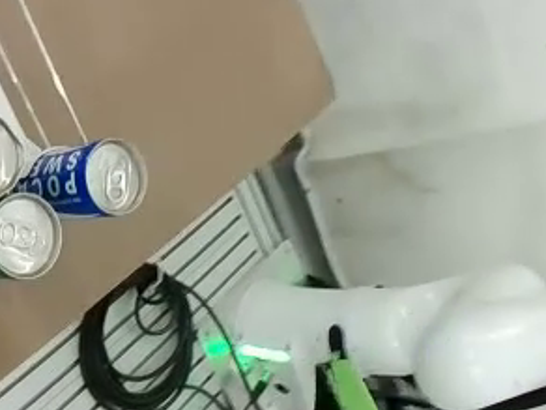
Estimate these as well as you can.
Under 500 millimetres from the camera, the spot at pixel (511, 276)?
no
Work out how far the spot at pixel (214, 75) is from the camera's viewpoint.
about 729 millimetres
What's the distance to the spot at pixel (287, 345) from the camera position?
about 874 millimetres
